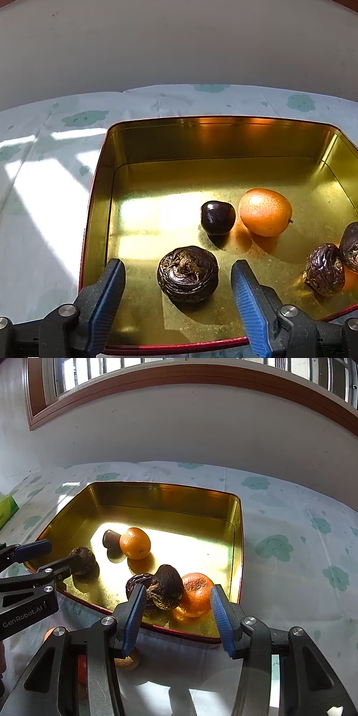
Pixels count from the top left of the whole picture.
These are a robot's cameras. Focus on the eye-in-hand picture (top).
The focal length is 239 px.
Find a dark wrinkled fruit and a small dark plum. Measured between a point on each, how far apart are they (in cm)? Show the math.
Dark wrinkled fruit: at (187, 279), depth ~ 13.3 cm
Small dark plum: at (216, 216), depth ~ 16.7 cm
Difference across the image ~ 4.1 cm
Depth difference = 16.7 - 13.3 = 3.4 cm
Total distance = sqrt(difference across the image**2 + depth difference**2) = sqrt(4.1**2 + 3.4**2) = 5.3 cm
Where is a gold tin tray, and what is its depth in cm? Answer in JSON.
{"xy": [214, 140], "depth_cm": 22.2}
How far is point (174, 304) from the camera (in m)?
0.144
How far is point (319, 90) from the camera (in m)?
0.488
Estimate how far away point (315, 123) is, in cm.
20.8
